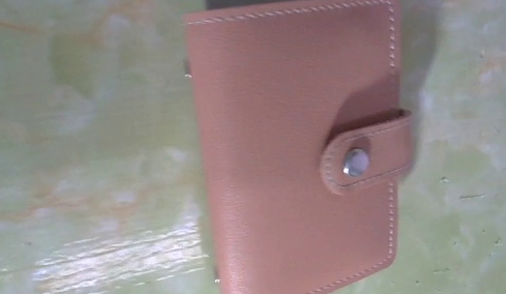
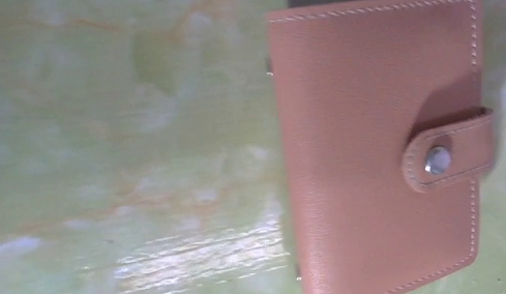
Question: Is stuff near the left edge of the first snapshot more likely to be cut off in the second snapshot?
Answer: no

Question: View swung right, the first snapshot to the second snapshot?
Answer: no

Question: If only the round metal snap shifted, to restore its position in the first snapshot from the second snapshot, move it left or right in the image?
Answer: left

